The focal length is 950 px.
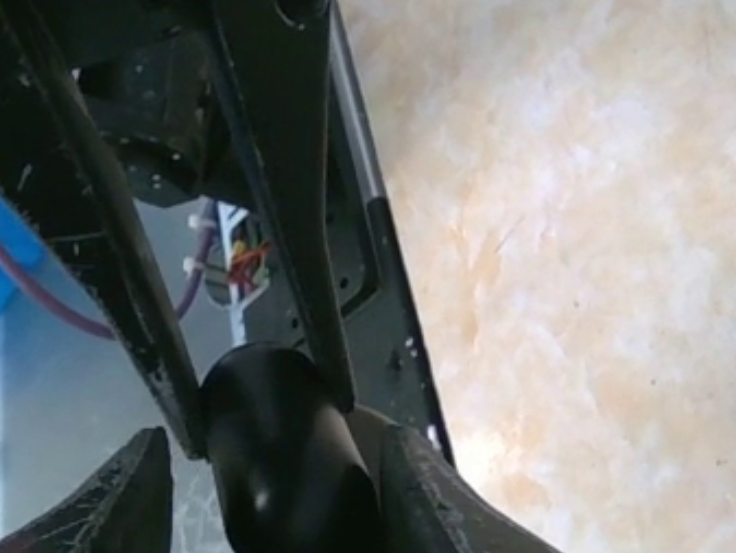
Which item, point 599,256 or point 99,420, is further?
point 99,420

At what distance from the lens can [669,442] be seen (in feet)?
1.062

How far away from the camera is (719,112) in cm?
33.9

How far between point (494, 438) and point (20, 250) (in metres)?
0.546

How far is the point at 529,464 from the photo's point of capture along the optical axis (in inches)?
14.45

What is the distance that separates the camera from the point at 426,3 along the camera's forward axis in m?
0.481

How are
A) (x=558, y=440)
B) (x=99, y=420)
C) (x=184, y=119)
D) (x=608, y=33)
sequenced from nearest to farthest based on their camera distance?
(x=558, y=440), (x=608, y=33), (x=184, y=119), (x=99, y=420)

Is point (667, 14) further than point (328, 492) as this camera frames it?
Yes

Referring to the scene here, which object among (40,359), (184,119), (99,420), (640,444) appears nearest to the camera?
(640,444)

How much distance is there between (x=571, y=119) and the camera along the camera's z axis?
39.1cm

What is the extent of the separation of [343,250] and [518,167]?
107 millimetres

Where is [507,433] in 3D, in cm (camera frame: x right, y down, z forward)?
(5.5, 6.3, 37.8)

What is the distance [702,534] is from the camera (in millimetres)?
307

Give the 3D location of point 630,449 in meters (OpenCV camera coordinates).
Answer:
(0.091, 0.061, 0.334)

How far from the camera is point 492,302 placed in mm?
401

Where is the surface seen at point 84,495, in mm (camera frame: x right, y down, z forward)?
(-34, 26, 108)

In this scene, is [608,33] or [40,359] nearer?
[608,33]

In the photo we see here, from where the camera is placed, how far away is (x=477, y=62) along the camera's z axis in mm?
442

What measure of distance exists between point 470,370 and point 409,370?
0.036m

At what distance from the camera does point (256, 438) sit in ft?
0.467

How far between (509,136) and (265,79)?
29.4 cm

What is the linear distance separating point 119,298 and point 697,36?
278 millimetres

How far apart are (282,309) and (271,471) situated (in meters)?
0.372
